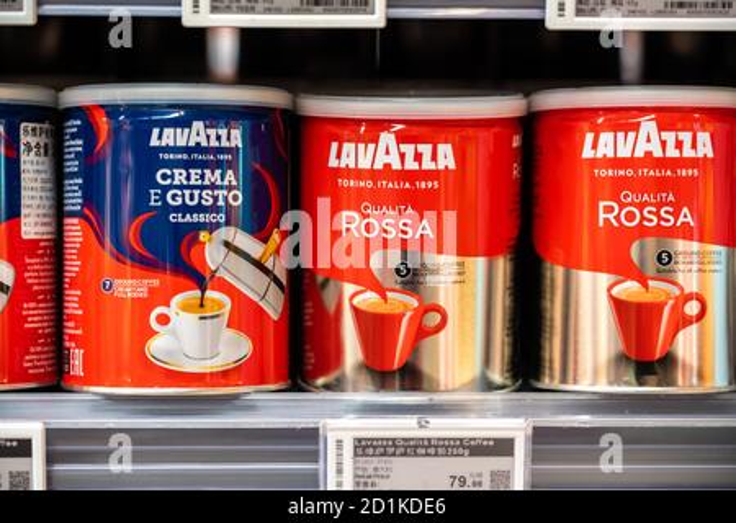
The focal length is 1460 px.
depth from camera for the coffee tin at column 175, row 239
623 millimeters
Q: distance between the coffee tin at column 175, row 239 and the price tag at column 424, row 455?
143 millimeters
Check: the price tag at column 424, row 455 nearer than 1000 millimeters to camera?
yes
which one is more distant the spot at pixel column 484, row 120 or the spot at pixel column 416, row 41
the spot at pixel column 416, row 41
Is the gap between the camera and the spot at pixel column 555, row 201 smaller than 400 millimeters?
no
